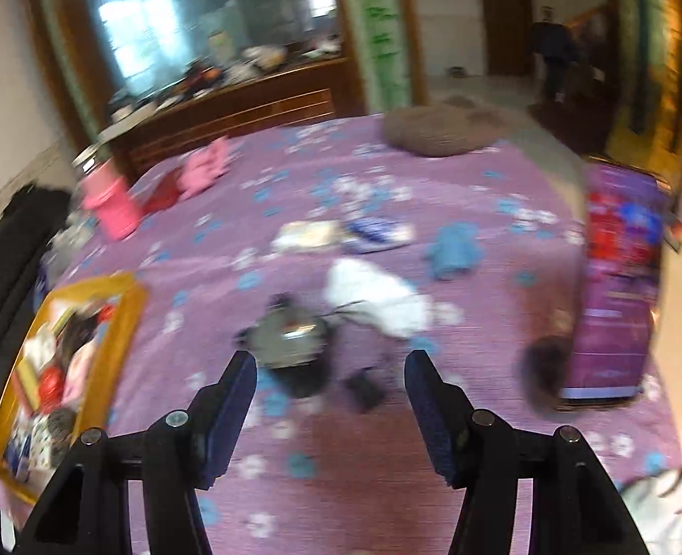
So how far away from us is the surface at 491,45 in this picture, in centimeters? 300.3 centimeters
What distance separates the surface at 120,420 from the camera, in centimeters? 23.6 centimeters
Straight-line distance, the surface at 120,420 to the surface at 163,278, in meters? 0.198 meters
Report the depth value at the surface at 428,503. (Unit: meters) 0.166 meters
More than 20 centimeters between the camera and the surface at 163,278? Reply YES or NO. YES
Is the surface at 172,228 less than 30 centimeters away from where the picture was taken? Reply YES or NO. NO
